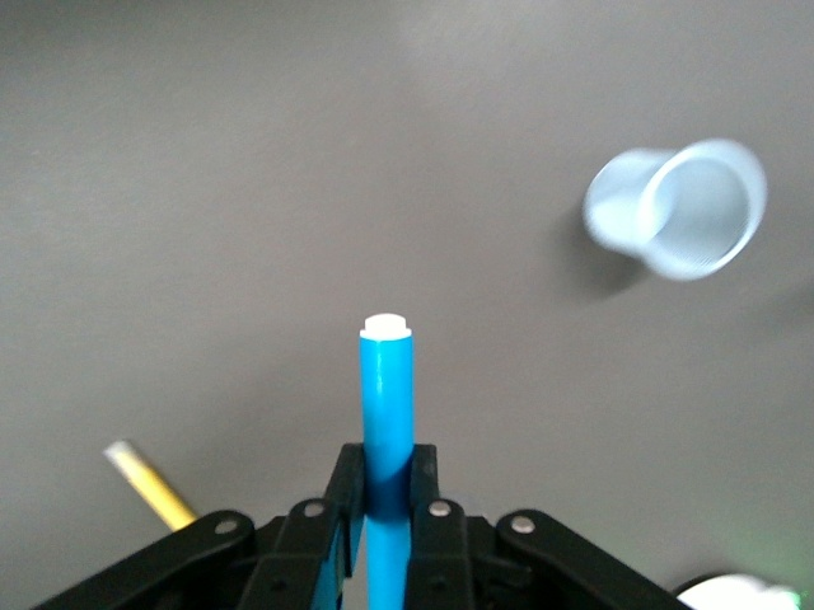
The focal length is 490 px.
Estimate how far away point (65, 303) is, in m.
0.406
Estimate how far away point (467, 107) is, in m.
0.395
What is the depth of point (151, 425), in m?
0.443
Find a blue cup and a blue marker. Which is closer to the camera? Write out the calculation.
Blue cup: pixel (679, 211), depth ~ 40.4 cm
Blue marker: pixel (386, 413), depth ~ 14.5 cm
Depths: 14.5 < 40.4
Closer: blue marker
